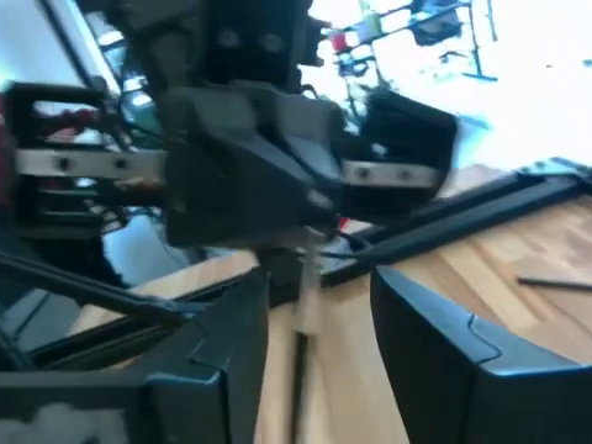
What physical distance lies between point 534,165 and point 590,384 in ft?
1.817

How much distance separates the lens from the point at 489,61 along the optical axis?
3.924 meters

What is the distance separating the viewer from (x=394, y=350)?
0.090 m

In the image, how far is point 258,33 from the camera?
17.3 centimetres

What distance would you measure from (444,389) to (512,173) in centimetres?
53.4

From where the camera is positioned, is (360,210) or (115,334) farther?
(115,334)

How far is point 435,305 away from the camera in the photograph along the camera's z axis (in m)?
0.082

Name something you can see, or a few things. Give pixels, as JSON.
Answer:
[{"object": "brush", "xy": [300, 333]}]

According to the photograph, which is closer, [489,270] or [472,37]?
[489,270]

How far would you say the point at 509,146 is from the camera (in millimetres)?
2356

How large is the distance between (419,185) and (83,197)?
14.7 cm

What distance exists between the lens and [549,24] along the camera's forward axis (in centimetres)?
356.3

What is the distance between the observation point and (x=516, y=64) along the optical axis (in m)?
3.724

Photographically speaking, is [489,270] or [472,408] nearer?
[472,408]

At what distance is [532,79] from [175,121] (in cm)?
391.7

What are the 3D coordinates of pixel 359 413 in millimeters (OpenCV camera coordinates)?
(50, 152, 320)

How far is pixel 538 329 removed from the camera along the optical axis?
0.331 metres

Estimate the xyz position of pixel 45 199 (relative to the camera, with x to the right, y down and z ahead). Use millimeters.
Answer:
(-99, -9, 156)
